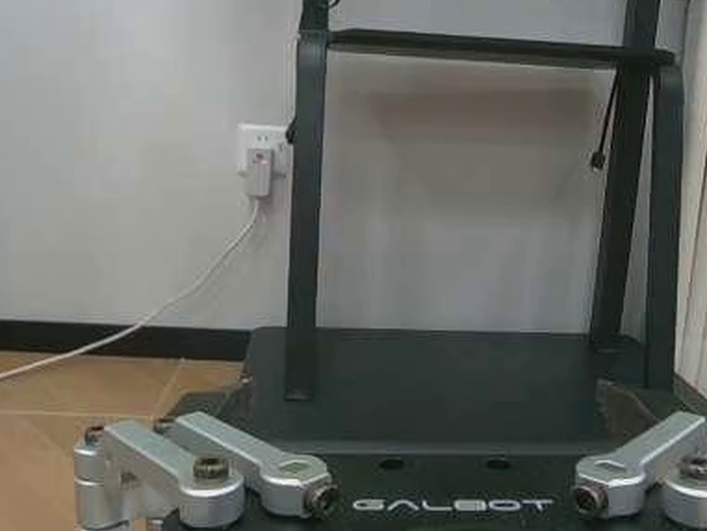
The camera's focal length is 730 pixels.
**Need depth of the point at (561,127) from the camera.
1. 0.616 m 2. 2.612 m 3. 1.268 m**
3

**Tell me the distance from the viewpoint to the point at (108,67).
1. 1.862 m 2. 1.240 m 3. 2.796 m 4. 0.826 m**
2

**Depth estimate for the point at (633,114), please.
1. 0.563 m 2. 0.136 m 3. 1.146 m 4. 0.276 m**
3

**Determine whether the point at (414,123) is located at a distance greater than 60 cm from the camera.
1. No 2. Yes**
2

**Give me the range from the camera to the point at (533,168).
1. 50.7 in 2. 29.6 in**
1

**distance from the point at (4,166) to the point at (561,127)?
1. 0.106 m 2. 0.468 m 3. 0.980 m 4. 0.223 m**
3

